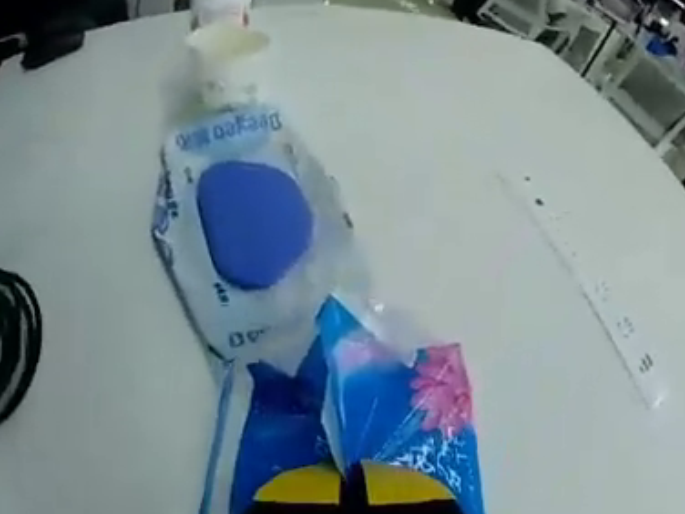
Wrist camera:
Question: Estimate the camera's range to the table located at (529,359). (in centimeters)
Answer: 25.2 cm

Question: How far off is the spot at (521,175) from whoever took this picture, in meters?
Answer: 0.387 m

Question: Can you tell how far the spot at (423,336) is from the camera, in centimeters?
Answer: 24.6 cm

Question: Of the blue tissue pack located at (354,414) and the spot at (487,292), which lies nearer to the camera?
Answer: the blue tissue pack located at (354,414)

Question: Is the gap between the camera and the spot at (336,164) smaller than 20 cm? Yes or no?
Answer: no

